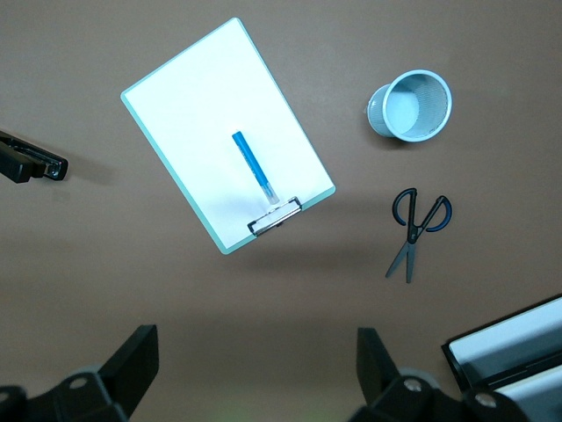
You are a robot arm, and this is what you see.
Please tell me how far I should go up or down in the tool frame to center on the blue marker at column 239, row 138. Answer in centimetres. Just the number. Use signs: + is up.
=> 13.2
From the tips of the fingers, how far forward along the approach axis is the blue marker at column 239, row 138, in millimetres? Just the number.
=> 384
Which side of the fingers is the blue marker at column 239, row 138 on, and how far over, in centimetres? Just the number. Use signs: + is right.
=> -5.4
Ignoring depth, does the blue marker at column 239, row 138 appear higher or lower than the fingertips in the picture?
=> higher
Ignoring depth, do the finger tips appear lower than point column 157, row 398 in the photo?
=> no
